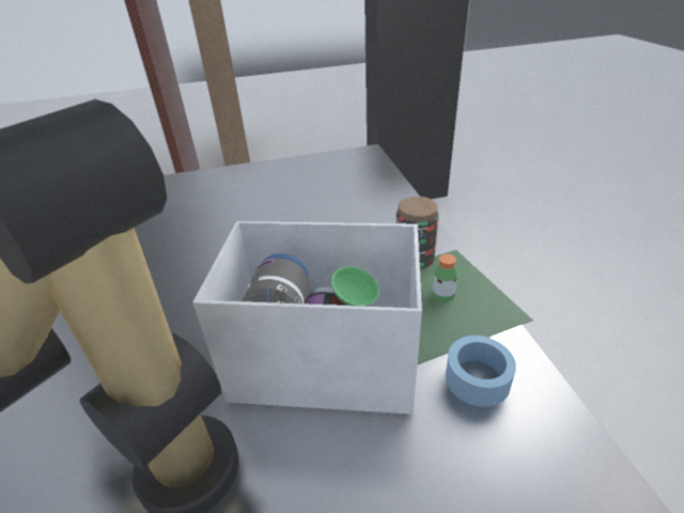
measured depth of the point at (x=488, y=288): 36.0 inches
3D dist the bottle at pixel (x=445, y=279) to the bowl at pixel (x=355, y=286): 8.5 inches
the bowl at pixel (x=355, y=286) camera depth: 28.5 inches
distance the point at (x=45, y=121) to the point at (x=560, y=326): 70.3 inches
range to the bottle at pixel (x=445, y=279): 33.6 inches
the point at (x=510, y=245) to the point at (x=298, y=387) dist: 68.1 inches
